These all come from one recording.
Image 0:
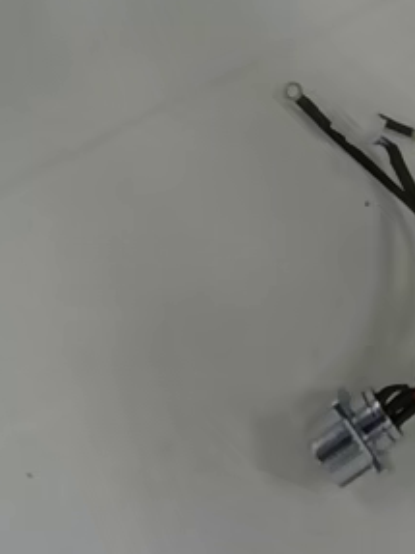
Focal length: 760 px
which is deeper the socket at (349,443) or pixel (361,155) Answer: Pixel (361,155)
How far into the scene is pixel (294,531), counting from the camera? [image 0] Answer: 29.4 centimeters
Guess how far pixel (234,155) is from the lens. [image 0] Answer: 34.0 centimeters
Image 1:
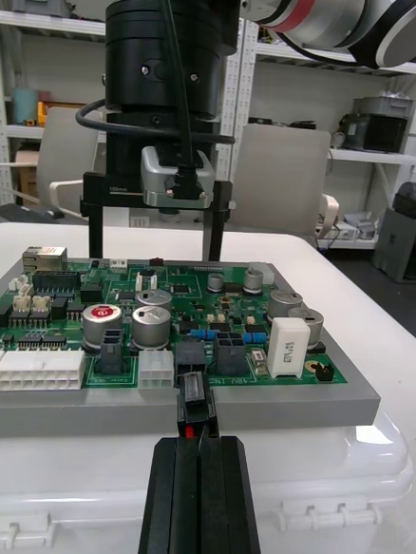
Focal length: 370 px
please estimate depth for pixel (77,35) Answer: 219.1 centimeters
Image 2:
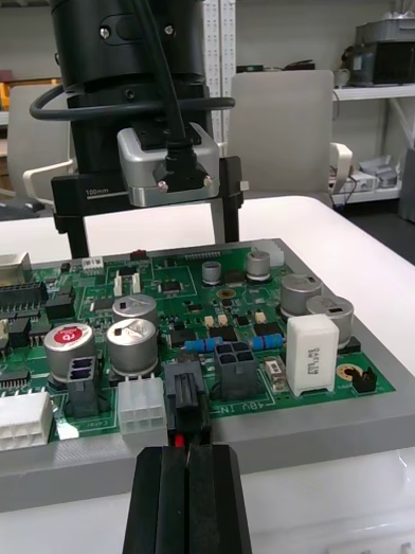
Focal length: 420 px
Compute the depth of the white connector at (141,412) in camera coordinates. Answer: 12.5 centimeters
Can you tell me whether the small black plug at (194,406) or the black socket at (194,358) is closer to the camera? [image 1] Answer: The small black plug
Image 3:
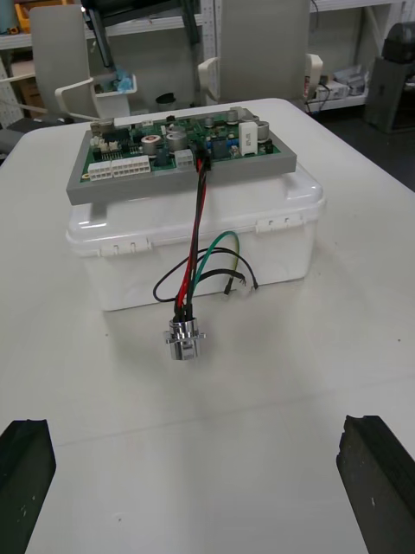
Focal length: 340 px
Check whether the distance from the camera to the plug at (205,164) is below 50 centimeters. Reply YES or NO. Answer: YES
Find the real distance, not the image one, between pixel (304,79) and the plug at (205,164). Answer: 172.9 centimeters
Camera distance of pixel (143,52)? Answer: 233.8 centimeters
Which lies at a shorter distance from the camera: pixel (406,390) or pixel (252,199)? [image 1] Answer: Pixel (406,390)
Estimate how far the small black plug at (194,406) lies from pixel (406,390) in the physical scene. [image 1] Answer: 36.2 centimeters
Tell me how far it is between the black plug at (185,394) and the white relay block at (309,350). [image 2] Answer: 4.2 centimeters
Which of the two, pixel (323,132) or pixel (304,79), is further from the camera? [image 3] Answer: Pixel (304,79)
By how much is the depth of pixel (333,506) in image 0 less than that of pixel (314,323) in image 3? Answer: 5.0 centimeters
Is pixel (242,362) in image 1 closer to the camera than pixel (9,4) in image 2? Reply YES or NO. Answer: YES
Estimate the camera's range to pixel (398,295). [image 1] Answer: 236.1 centimeters
